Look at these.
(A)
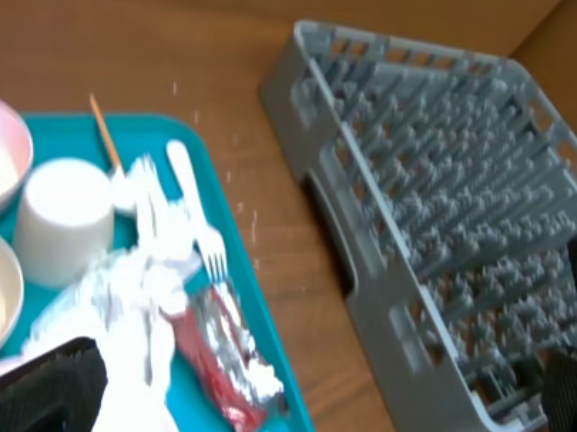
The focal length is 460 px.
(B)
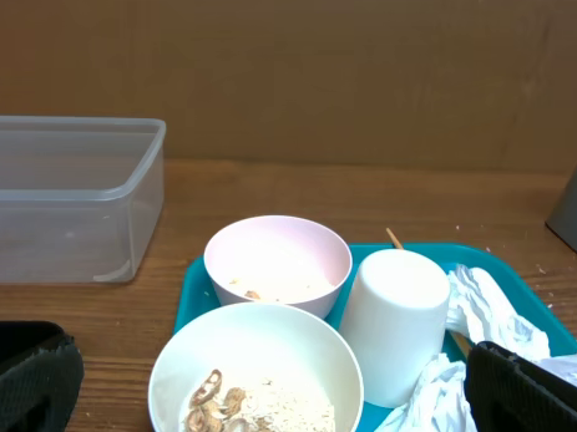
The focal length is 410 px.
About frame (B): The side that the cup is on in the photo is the right.
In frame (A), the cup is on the left.
